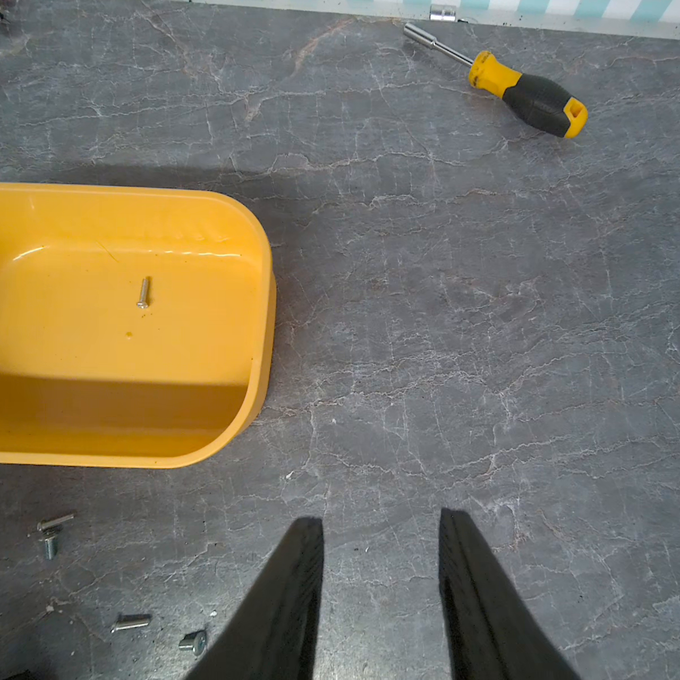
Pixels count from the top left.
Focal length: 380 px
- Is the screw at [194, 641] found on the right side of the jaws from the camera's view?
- No.
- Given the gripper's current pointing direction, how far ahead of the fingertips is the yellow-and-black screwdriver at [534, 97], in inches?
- 12.4 in.
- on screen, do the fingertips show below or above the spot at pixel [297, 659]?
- Above.
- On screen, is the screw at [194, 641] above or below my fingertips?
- Below.
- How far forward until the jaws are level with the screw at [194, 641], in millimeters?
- 76 mm.
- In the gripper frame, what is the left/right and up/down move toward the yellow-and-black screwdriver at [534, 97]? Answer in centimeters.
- Right: 12.9 cm; up: 10.8 cm.
